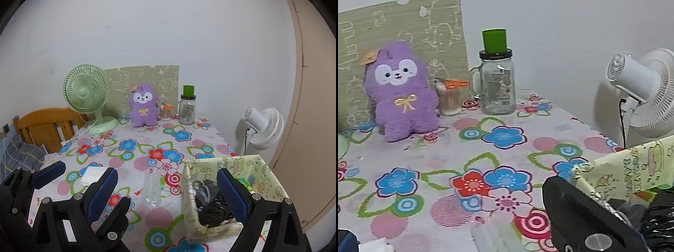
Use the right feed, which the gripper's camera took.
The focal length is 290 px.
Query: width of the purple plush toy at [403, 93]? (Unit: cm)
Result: About 13.2cm.
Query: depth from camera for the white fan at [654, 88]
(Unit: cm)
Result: About 70.4cm.
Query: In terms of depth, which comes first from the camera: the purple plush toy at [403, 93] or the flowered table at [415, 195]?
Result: The flowered table.
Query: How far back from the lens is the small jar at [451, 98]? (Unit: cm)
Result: About 65.1cm.
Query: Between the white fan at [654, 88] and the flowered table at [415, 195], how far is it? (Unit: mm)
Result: About 739mm.
